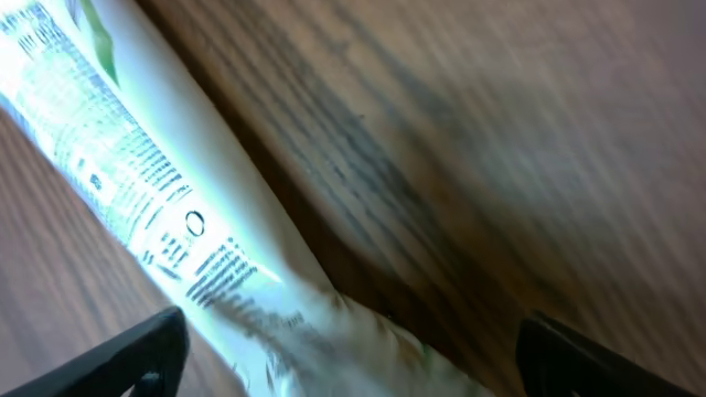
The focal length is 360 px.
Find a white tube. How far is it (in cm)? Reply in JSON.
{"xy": [104, 98], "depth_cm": 9.9}
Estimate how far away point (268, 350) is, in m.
0.094
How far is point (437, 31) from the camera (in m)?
0.114
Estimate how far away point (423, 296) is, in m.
0.121
